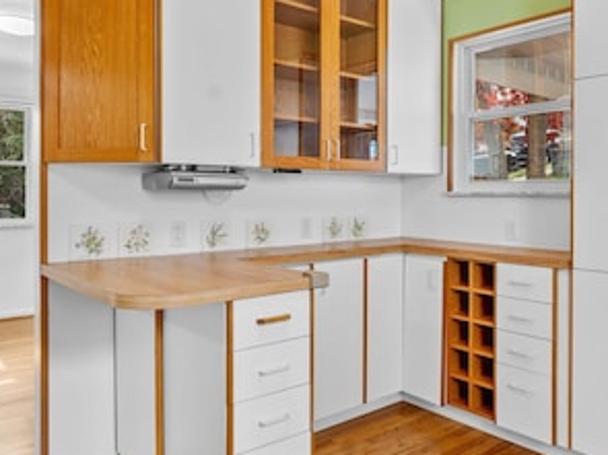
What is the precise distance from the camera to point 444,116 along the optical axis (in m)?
3.33

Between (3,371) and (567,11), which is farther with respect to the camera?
(3,371)

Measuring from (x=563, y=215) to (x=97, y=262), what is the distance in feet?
7.08

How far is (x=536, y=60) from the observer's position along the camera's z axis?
2.90m

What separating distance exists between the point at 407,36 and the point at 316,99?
29.9 inches

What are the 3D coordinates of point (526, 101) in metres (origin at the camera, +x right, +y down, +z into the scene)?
(1.22, -0.69, 2.96)

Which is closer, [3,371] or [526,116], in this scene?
[526,116]

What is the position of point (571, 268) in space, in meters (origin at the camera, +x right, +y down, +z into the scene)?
(1.16, 0.18, 2.35)

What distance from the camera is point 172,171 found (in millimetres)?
2500

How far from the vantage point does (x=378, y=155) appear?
306 cm

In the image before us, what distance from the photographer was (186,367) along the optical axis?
2029 millimetres

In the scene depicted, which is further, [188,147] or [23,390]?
[23,390]

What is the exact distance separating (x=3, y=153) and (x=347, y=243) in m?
4.02

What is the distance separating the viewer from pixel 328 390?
2774mm

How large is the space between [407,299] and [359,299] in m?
0.33

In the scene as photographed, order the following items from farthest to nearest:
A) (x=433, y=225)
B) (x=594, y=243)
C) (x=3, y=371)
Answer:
1. (x=3, y=371)
2. (x=433, y=225)
3. (x=594, y=243)

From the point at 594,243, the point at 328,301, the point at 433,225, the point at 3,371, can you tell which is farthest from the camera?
the point at 3,371

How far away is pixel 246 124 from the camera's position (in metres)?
2.55

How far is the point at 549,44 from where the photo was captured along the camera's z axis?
2.84 m

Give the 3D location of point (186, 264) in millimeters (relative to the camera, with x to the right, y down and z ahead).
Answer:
(-464, 145, 2391)

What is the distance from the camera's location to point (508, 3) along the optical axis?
2.92 m

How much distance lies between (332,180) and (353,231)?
342 mm

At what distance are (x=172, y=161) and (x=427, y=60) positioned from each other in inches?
67.1
